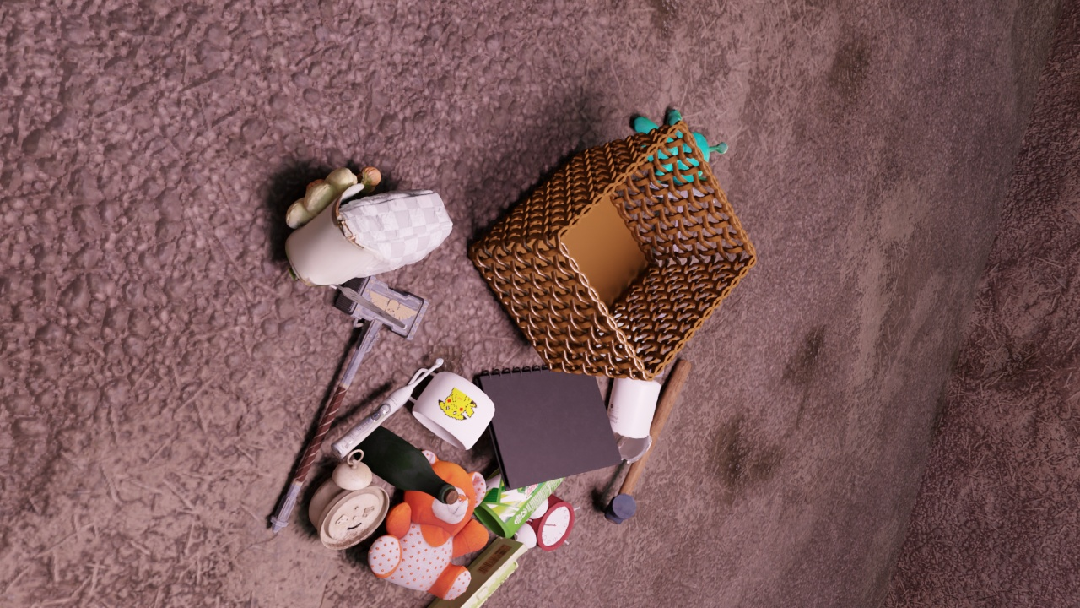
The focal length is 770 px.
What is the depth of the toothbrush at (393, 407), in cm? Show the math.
Edge pixels: (334, 454), (443, 359)
Physical size across the view: about 17.8 cm
Size in the image = sqrt((443 - 334)^2 + (454 - 359)^2) = 145 px
Depth = focal length * physical size / size in the image = 770 * 17.8 / 145 = 94.5 cm
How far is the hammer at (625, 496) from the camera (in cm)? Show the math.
Edge pixels: (689, 362), (614, 523)
Physical size across the view: about 31.0 cm
Size in the image = sqrt((689 - 614)^2 + (523 - 362)^2) = 178 px
Depth = focal length * physical size / size in the image = 770 * 31.0 / 178 = 134.1 cm
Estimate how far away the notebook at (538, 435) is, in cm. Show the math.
Edge pixels: (532, 366), (564, 477)
Physical size across the view: about 17.0 cm
Size in the image = sqrt((564 - 532)^2 + (477 - 366)^2) = 116 px
Depth = focal length * physical size / size in the image = 770 * 17.0 / 116 = 112.8 cm
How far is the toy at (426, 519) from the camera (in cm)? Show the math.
Edge pixels: (462, 467), (409, 589)
Physical size across the view: about 17.6 cm
Size in the image = sqrt((462 - 409)^2 + (589 - 467)^2) = 133 px
Depth = focal length * physical size / size in the image = 770 * 17.6 / 133 = 101.9 cm
